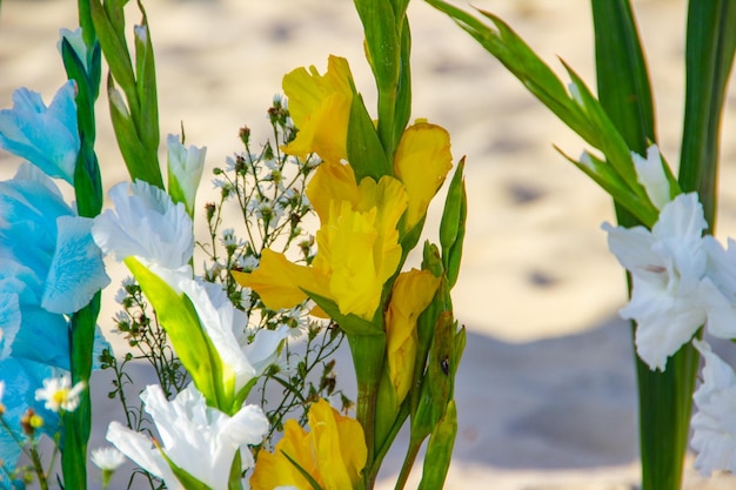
closer: the green leaf at pixel (185, 334) or the white gladiolus flower at pixel (664, 277): the white gladiolus flower
the yellow gladiolus flower at pixel (340, 246) depth (from camera): 81.0 cm
the spot at (37, 367) or the spot at (706, 255) farther away: the spot at (37, 367)
estimated 3D distance, the green leaf at pixel (185, 334) to the yellow gladiolus flower at pixel (340, 246): 9.1 cm
direct distance the yellow flower petal at pixel (406, 324)–the spot at (65, 248): 19.0 cm
